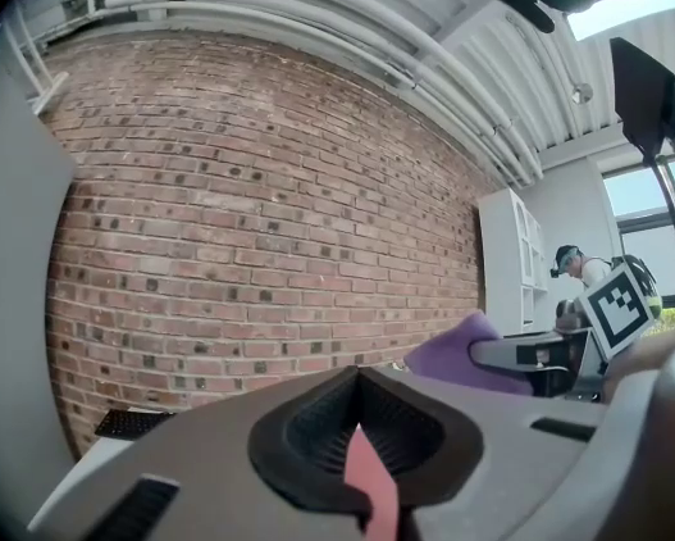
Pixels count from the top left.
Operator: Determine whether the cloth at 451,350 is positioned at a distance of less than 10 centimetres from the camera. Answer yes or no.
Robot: no
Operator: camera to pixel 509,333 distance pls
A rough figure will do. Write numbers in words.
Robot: eighty-nine centimetres
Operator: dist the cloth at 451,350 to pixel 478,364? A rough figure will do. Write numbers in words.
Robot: four centimetres
